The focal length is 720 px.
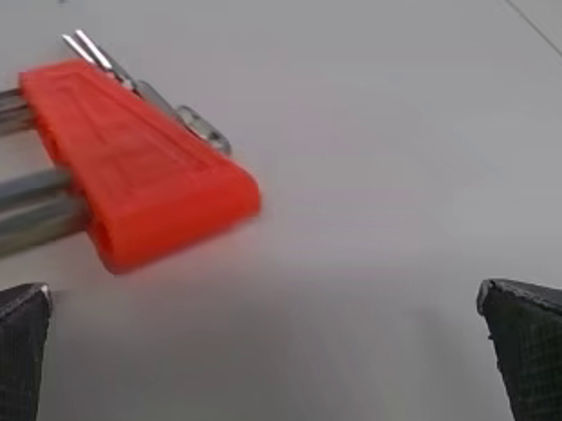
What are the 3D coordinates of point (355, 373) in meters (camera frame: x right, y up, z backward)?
(0.012, -0.028, -0.122)

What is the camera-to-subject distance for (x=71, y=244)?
12.6 centimetres

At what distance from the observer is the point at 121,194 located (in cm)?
12.2

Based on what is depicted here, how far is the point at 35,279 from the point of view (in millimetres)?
117

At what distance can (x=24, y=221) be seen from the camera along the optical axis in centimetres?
12.1

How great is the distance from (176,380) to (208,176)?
39 millimetres

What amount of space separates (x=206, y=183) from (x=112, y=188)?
0.02 meters

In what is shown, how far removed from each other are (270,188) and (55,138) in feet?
0.15

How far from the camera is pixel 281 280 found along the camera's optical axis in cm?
13.5

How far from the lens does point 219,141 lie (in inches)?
6.17

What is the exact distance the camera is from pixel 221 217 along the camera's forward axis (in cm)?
13.2

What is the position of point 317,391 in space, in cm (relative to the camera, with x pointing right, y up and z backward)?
(0.6, -3.0, -11.7)

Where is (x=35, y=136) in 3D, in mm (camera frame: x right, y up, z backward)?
(-50, 15, -142)

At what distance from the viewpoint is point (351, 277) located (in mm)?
140

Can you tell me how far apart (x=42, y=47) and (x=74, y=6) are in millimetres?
19

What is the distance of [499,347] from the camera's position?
0.10m

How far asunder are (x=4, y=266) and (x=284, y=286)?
51mm
